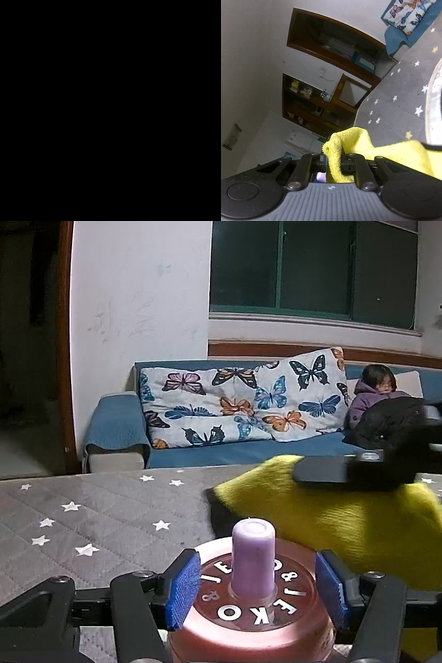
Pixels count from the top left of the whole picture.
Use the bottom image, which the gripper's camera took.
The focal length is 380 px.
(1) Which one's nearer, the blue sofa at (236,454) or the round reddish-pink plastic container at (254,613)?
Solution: That's the round reddish-pink plastic container.
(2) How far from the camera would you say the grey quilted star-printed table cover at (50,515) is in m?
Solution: Close to 0.48 metres.
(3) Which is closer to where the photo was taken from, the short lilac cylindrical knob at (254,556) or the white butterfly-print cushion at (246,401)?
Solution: Closer: the short lilac cylindrical knob
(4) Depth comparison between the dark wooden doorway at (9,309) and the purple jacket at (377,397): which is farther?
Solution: The dark wooden doorway is further away.
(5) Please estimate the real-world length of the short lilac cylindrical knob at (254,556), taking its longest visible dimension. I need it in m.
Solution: Looks like 0.03 metres.
